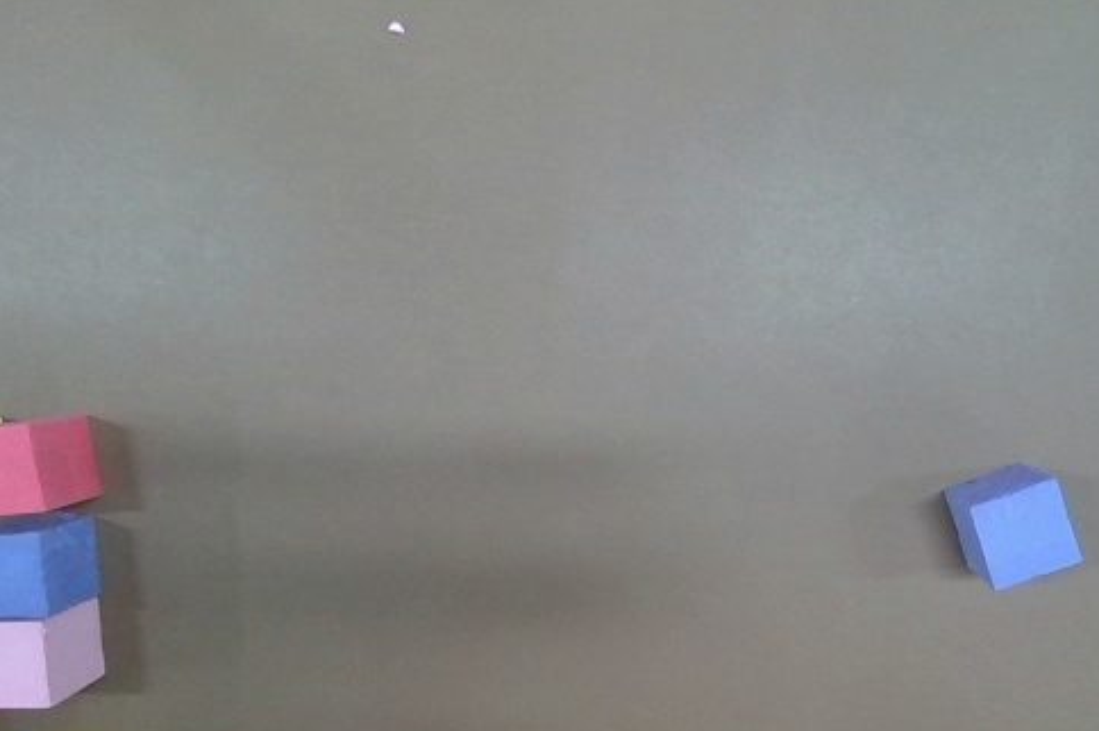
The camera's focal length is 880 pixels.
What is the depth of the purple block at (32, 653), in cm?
62.7
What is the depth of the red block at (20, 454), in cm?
59.0
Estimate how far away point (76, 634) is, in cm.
63.1
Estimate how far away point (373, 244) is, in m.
0.605
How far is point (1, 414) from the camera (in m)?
0.637
